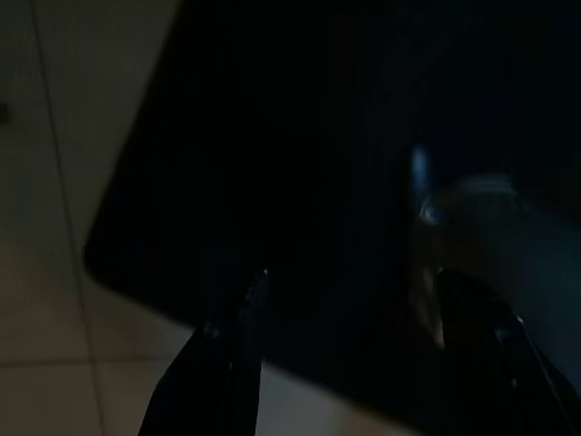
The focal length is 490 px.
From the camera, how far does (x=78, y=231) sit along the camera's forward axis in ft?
1.953

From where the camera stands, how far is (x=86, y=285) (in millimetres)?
614

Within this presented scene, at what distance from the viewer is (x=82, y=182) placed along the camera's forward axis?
1.911 ft

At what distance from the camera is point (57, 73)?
0.570 m

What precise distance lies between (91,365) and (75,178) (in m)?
0.242

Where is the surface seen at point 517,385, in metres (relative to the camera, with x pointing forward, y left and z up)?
(0.070, -0.034, -0.025)

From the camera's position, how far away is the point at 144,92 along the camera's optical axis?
0.561 metres

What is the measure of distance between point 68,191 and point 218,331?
56.5 cm

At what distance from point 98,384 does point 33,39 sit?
1.405 feet

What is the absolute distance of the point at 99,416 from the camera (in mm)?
643

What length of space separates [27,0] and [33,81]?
0.089m

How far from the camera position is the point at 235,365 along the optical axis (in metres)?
0.077

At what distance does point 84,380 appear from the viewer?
2.092ft

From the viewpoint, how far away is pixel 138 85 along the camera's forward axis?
0.559 m

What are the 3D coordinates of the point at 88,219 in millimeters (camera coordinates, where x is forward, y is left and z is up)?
(593, 241, -2)

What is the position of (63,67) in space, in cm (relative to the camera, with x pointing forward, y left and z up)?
(56.8, 25.8, 17.2)
